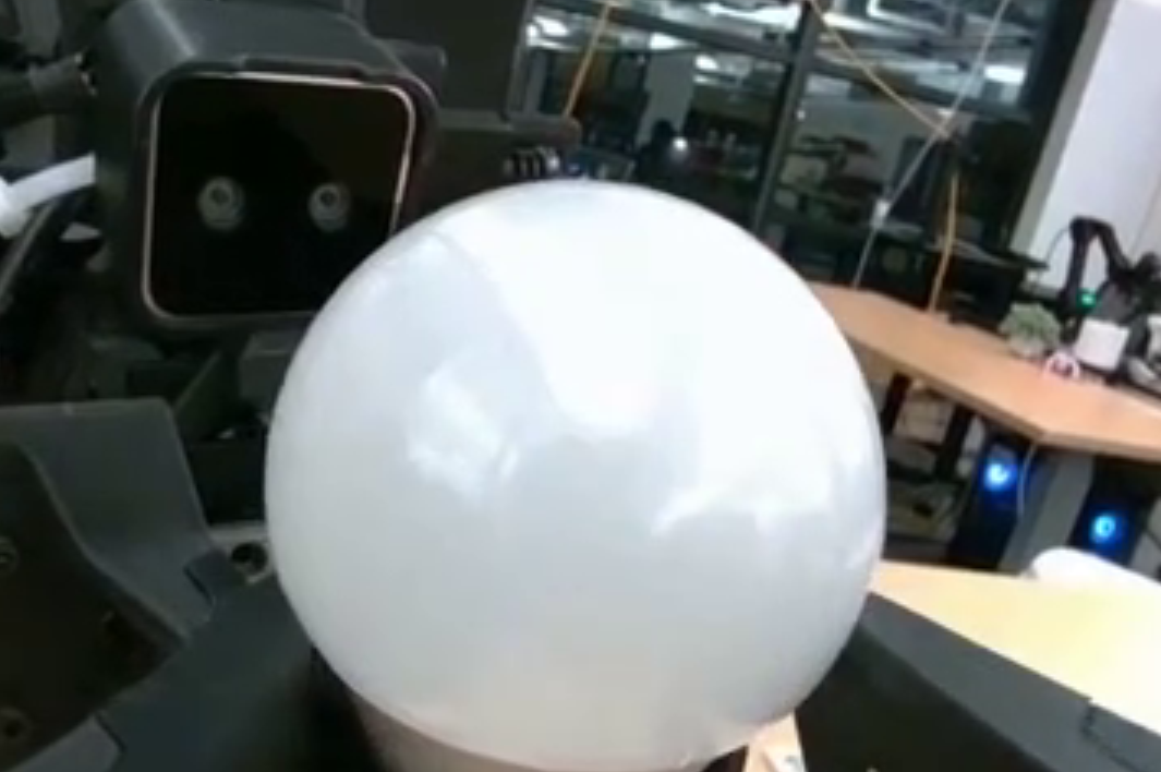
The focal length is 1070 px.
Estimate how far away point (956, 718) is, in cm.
7.6
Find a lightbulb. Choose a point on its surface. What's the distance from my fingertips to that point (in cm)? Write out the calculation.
Where the fingertips would meet: pixel (589, 628), depth ~ 10.9 cm
Lightbulb: pixel (577, 466), depth ~ 7.4 cm
Forward = object depth - fingertip depth = 7.4 - 10.9 = -3.5 cm
Right of the fingertips ~ -0.4 cm
Down from the fingertips ~ -1.7 cm
Distance = sqrt(forward**2 + right**2 + down**2) = sqrt((-3.5)**2 + (-0.4)**2 + (-1.7)**2) = 3.9 cm
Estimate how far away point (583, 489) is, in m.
0.073
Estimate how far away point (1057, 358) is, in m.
2.955
